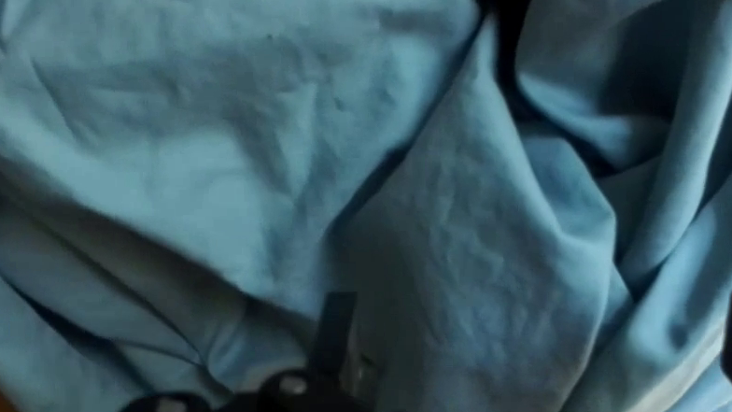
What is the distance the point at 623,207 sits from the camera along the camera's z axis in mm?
199

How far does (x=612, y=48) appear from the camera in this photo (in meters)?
0.182

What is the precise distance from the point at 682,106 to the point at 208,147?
5.07 inches

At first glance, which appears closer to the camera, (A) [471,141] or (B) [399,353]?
(A) [471,141]

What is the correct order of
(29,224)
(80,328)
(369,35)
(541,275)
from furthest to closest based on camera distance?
(80,328) → (29,224) → (369,35) → (541,275)

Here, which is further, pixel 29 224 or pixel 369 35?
pixel 29 224

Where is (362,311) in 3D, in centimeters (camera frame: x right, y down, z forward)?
(-0.1, 3.2, 20.8)

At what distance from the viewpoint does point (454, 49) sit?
7.53 inches

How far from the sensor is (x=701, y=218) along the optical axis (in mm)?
196

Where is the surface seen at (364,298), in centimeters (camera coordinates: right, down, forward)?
(0.0, 2.8, 20.6)

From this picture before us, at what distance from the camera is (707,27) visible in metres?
0.168

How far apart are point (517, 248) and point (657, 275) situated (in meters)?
0.051

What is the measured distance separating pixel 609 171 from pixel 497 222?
0.054 meters

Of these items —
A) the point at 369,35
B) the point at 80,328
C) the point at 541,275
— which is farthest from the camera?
the point at 80,328

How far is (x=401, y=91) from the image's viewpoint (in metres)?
0.195

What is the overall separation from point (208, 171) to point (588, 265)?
0.344ft

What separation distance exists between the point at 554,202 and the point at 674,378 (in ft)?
0.205

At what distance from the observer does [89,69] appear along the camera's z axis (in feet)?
0.598

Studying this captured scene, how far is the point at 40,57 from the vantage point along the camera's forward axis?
0.183 metres

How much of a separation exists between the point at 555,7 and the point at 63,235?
15.7cm

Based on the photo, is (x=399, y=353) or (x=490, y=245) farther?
(x=399, y=353)

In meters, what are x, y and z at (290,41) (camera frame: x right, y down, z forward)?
(-0.019, -0.043, 0.183)

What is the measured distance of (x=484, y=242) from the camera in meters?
0.176
